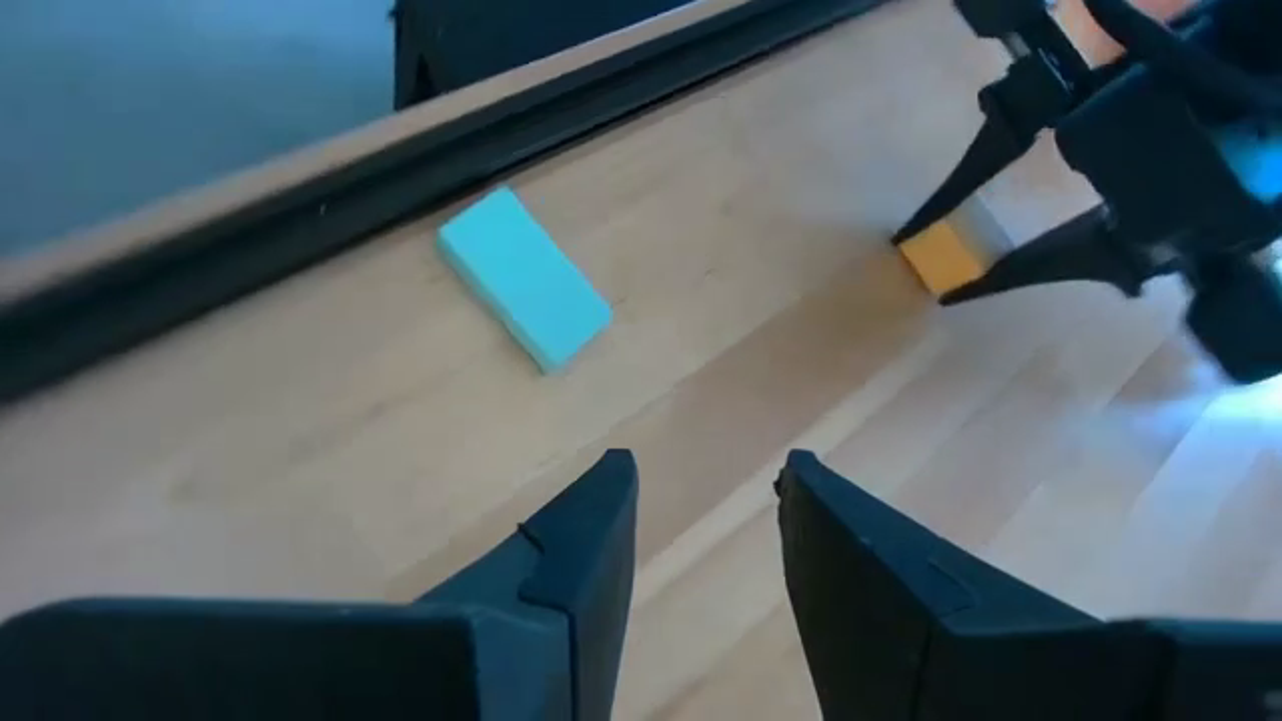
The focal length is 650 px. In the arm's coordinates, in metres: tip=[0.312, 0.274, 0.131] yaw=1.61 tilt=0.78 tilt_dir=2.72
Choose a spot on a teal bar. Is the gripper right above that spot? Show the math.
Teal bar: at (525, 279)
Going straight down, the gripper lands at: (529, 537)
Error right in the picture ≈ -0.011 m
Error up in the picture ≈ 0.085 m
Picture right, in the arm's axes = (cos(yaw), sin(yaw)) = (cos(1.61), sin(1.61)) = (-0.039, 0.999)
Picture up, in the arm's axes = (-sin(yaw), cos(yaw)) = (-0.999, -0.039)
Move = error right · picture right + error up · picture up = -0.011 · (-0.039, 0.999) + 0.085 · (-0.999, -0.039) = (-0.084, -0.014) m
Target = tip + move = (0.312, 0.274) + (-0.084, -0.014) = (0.228, 0.260) m
Distance to move = √((-0.084)² + (-0.014)²) = 0.085 m
Lined up (within 0.02 m)? 0.085 ≥ 0.02, so no
